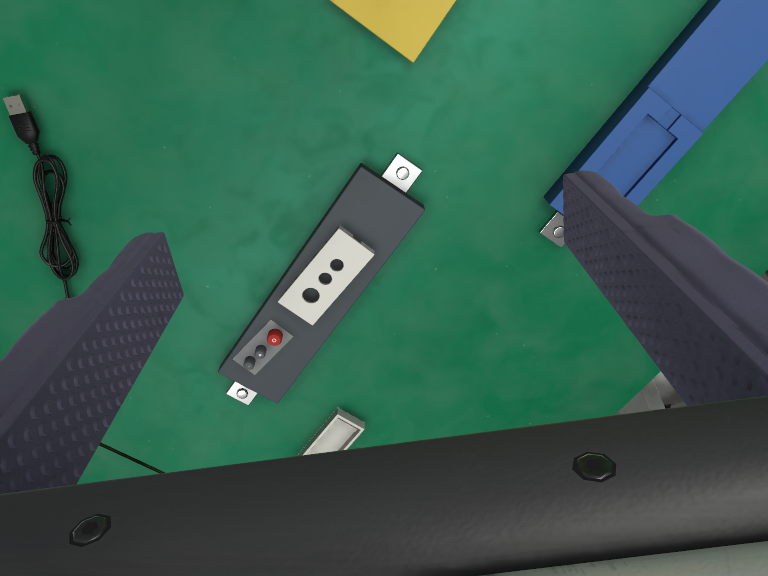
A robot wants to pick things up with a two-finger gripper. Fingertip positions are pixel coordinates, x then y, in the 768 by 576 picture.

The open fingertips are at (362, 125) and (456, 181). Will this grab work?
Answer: No

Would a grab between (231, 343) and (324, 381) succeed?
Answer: No

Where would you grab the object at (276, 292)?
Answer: [[279, 255], [364, 306]]

